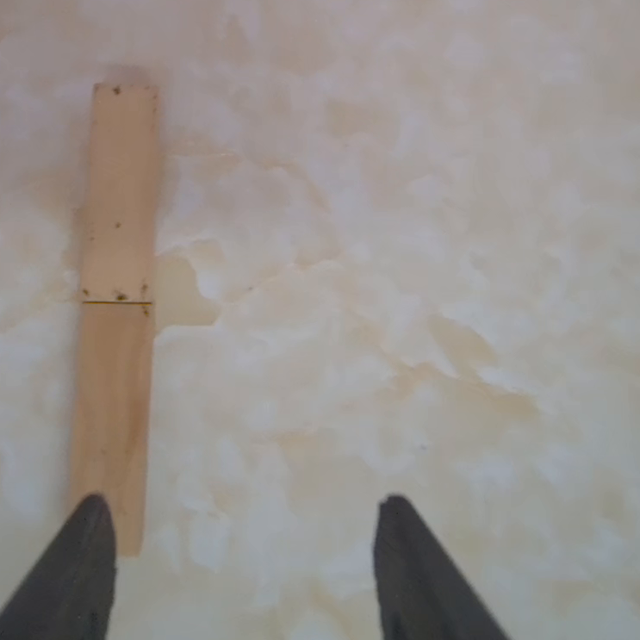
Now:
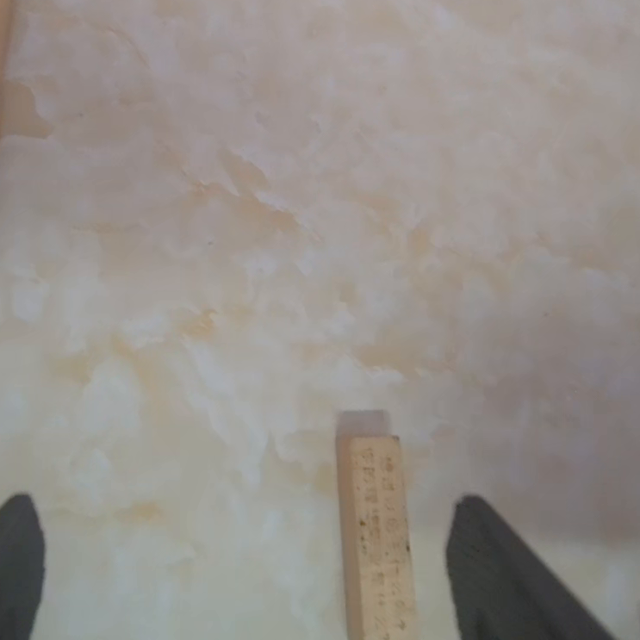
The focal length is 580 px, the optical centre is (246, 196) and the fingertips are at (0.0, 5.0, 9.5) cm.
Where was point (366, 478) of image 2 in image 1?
out of view
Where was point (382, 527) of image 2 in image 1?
out of view
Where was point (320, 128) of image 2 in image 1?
[560, 266]
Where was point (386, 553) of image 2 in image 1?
out of view
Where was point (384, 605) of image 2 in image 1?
out of view
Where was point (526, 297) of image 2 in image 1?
out of view
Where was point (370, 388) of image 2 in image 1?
out of view
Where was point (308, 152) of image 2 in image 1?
[547, 304]
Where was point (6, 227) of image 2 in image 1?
[175, 448]
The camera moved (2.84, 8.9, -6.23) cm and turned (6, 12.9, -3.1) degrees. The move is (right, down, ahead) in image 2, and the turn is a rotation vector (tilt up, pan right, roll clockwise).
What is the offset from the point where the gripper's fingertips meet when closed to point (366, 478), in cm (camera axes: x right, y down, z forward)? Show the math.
Same point in image 1: out of view, so can't triangulate
Depth: about 24.8 cm
Right of the camera: about 5.2 cm
Down from the camera: about 11.3 cm
From the fingertips = (right, down, depth) - fingertips = (5.2, 11.3, 24.8) - (0.0, 5.0, 9.5) = (5.2, 6.3, 15.3) cm
Would the fingertips close on that exact spot? no
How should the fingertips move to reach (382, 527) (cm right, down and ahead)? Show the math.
Same point in image 1: out of view, so can't triangulate
Depth: about 24.4 cm
Right of the camera: about 5.7 cm
Down from the camera: about 13.1 cm
From the fingertips = (right, down, depth) - fingertips = (5.7, 13.1, 24.4) - (0.0, 5.0, 9.5) = (5.7, 8.1, 14.9) cm
Would the fingertips close on that exact spot? no
